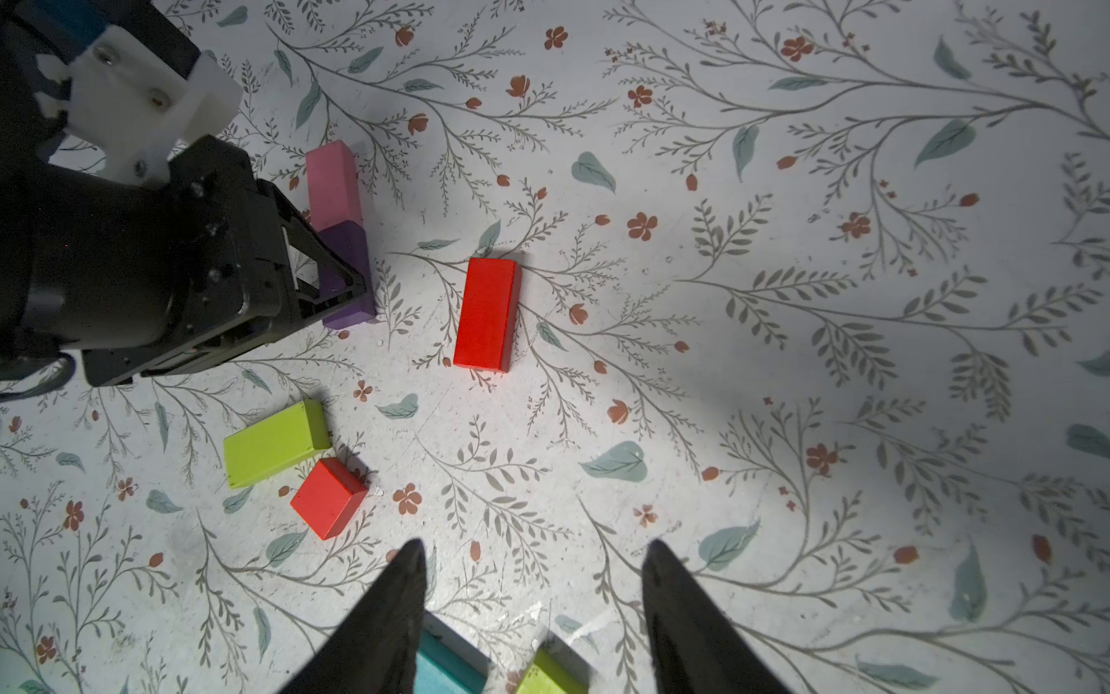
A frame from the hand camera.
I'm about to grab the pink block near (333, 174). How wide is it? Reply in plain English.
For the pink block near (333, 174), the width is 3.2 centimeters.
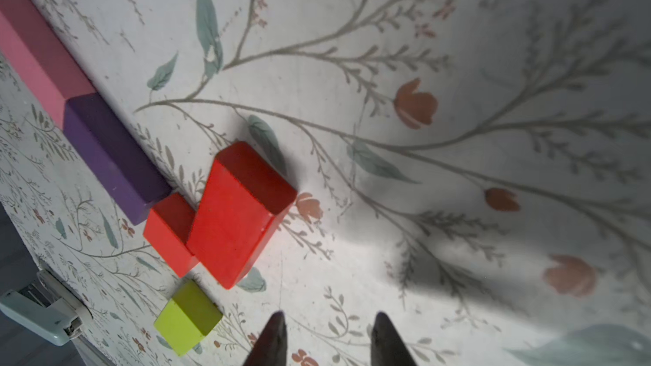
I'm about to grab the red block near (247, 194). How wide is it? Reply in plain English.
For the red block near (247, 194), the width is 3.0 centimeters.
